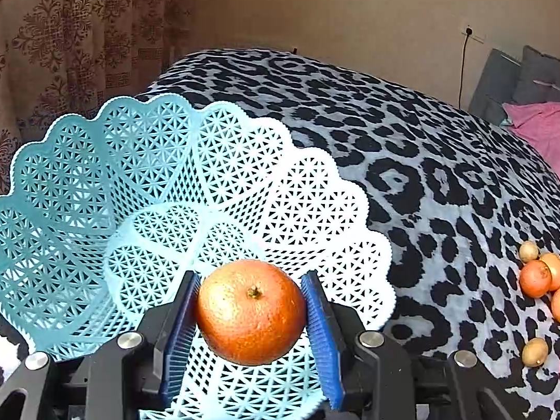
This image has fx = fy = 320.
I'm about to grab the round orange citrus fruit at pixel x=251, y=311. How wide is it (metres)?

0.04 m or so.

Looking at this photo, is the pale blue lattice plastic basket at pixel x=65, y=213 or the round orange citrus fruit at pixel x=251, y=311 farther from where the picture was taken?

The pale blue lattice plastic basket, by depth.

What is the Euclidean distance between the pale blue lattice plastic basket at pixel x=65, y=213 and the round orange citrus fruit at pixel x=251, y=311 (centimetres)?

Roughly 13 cm.

